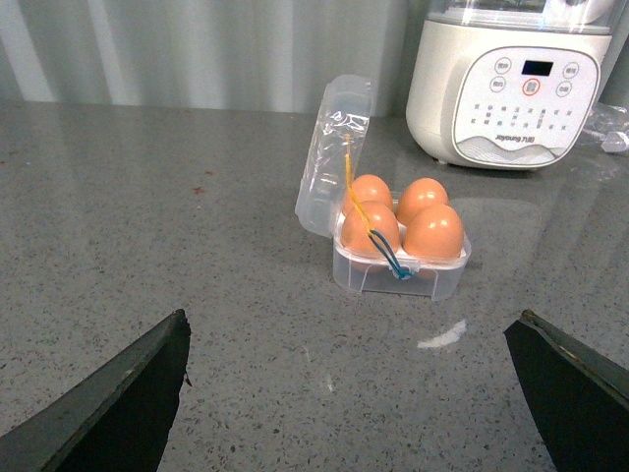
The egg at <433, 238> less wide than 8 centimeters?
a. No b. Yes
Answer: b
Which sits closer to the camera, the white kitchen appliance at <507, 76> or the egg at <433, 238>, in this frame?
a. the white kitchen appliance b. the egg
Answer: b
